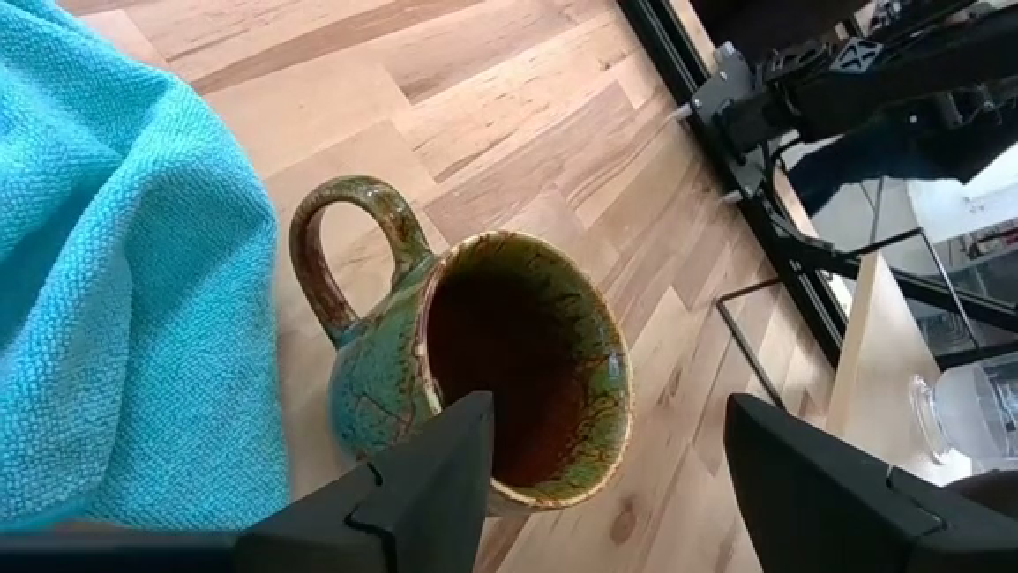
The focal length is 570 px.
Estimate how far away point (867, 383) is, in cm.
34.5
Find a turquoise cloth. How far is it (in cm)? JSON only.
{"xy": [143, 446], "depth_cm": 19.5}
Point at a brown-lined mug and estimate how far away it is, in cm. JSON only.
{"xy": [491, 319], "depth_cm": 25.9}
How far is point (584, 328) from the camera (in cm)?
24.6
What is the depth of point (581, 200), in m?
0.444
